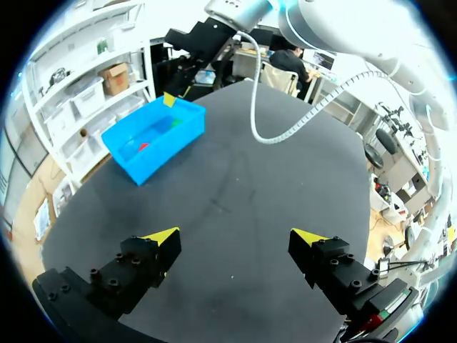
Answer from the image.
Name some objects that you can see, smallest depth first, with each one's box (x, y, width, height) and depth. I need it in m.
1. blue plastic bin: [102, 96, 104, 90], 0.340 m
2. white storage bin: [111, 95, 34, 25], 1.064 m
3. office chair: [260, 61, 38, 36], 1.417 m

